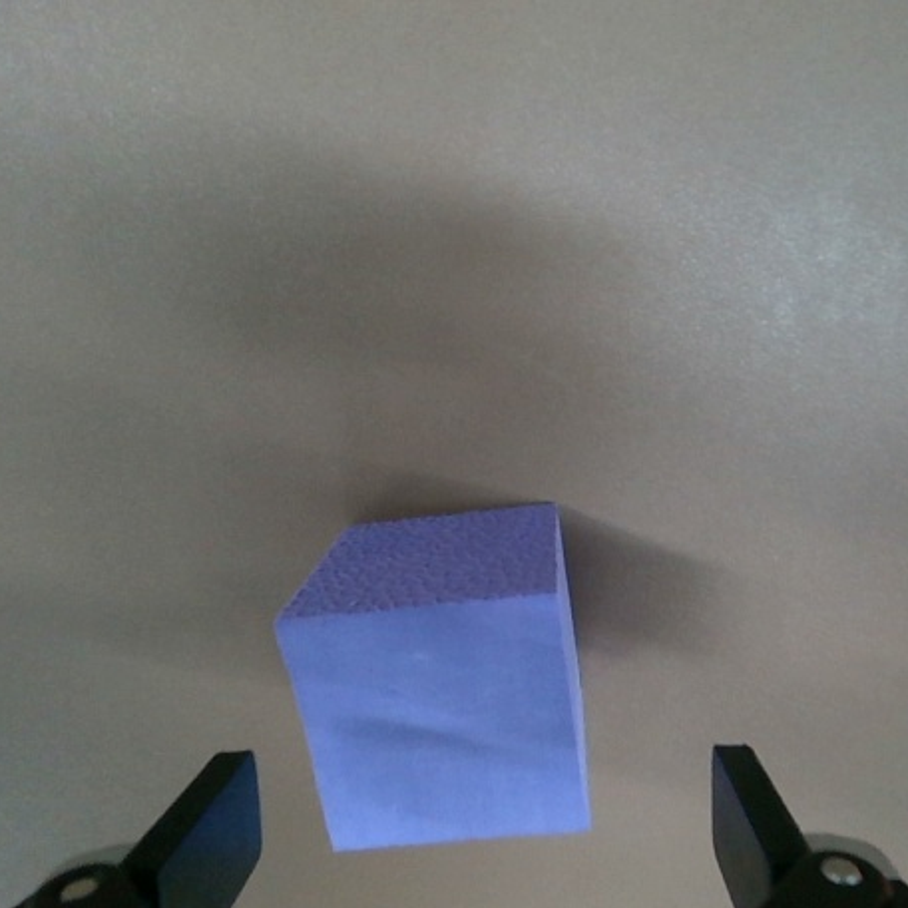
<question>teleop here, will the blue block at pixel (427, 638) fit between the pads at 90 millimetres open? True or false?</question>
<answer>true</answer>
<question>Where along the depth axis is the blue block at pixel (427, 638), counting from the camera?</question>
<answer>It's 160 millimetres away.</answer>
